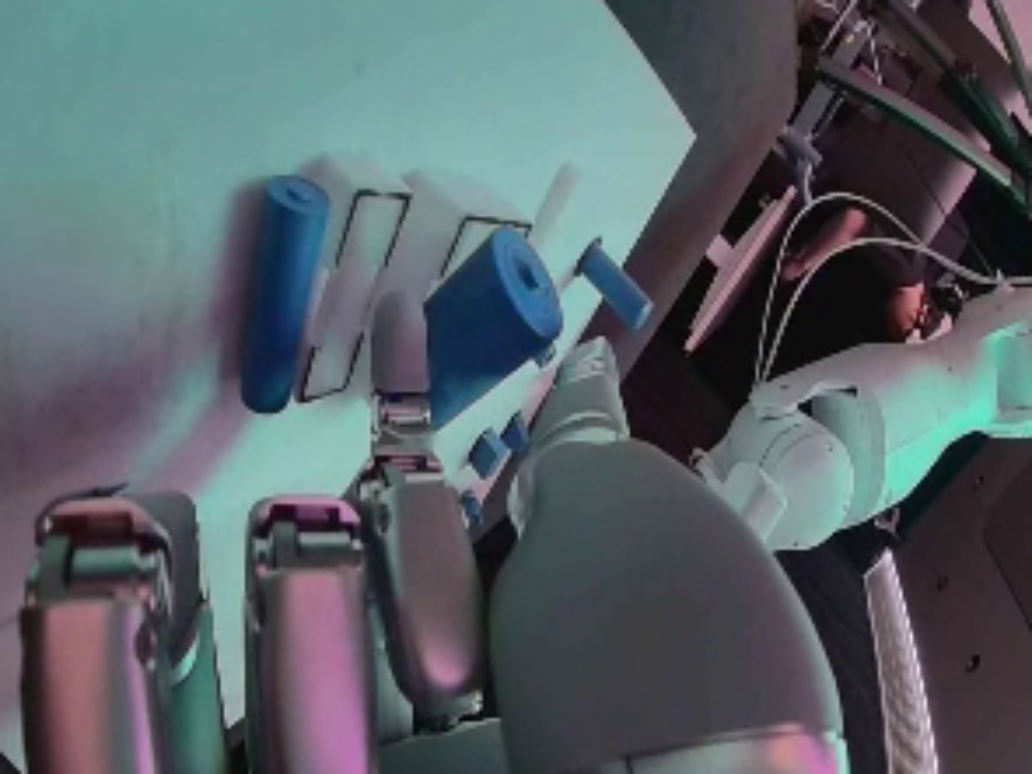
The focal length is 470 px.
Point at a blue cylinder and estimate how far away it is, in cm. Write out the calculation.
Pixel: (278, 285)
Edge pixels: (272, 410), (299, 177)
Span in the image = √((299 − 272)² + (410 − 177)²) = 235 px
Real span ≈ 5.2 cm
Depth = focal length × real span ÷ span in the image = 470 × 5.2 ÷ 235 = 10.4 cm
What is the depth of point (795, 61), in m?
0.364
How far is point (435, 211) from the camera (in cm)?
12.0
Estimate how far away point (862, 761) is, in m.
1.388
